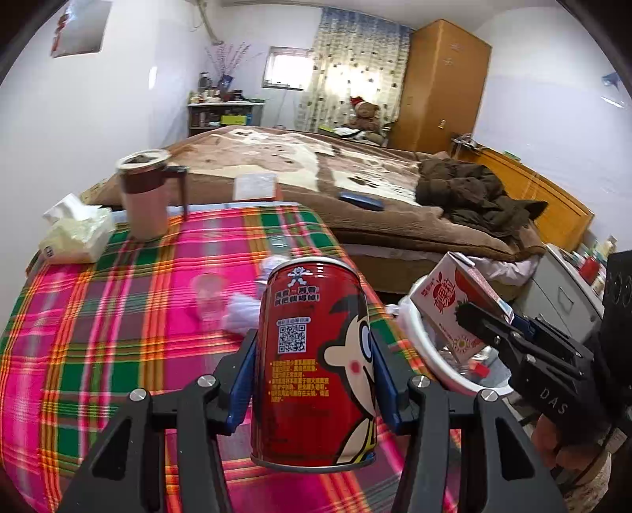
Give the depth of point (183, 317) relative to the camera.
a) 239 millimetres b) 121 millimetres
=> a)
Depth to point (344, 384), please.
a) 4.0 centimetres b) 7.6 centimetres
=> b)
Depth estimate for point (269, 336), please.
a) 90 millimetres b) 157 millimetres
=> a)
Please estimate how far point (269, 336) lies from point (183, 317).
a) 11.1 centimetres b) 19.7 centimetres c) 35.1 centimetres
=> b)
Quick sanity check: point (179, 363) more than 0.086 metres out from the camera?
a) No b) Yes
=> b)
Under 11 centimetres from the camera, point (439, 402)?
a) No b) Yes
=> b)
